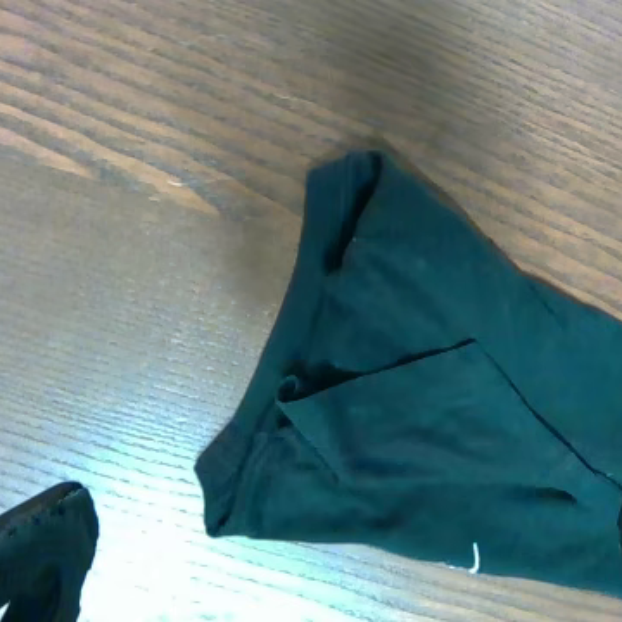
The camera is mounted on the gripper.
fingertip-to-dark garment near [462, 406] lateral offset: 5.3 centimetres right
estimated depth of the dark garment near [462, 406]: 29.2 centimetres
